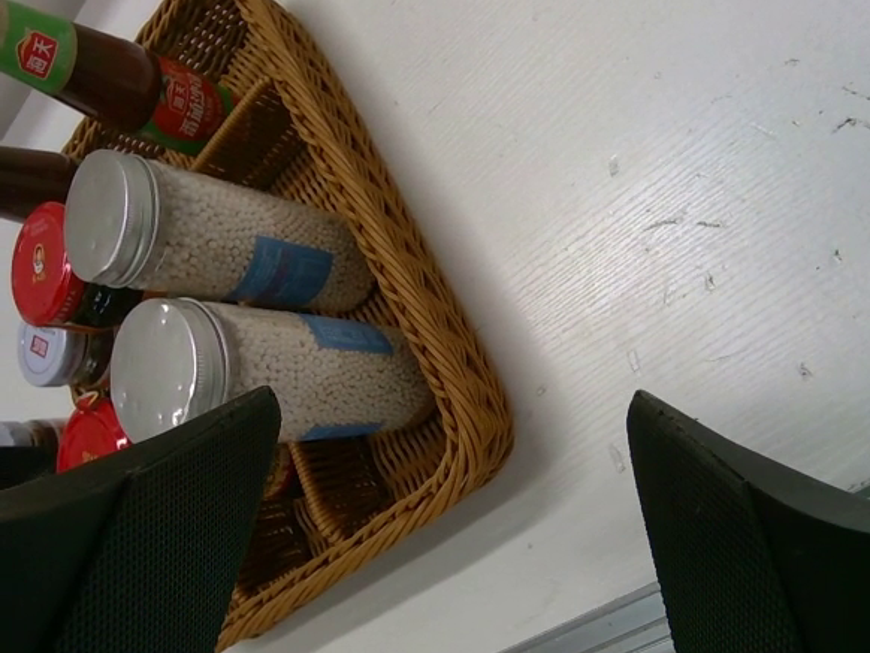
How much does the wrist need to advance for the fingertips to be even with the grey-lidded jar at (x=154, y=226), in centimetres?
10.6 cm or so.
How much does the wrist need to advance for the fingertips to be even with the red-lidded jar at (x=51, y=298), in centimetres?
11.8 cm or so.
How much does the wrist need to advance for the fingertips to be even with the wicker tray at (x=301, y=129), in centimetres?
21.4 cm or so.
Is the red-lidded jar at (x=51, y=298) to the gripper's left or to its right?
Left.
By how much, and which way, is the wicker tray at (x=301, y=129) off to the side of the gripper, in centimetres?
9.4 cm left, roughly.
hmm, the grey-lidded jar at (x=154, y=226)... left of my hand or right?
Left, no doubt.
